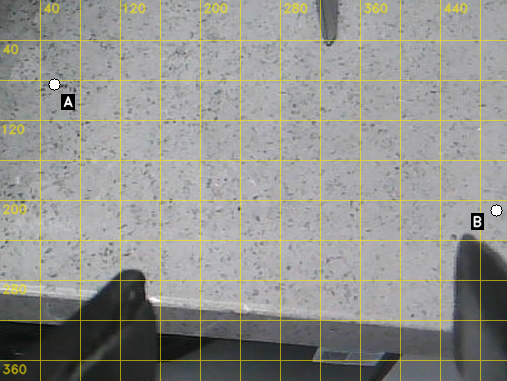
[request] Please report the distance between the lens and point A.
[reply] 33.0 cm
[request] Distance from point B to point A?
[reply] 23.4 cm
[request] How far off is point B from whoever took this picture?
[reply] 30.4 cm
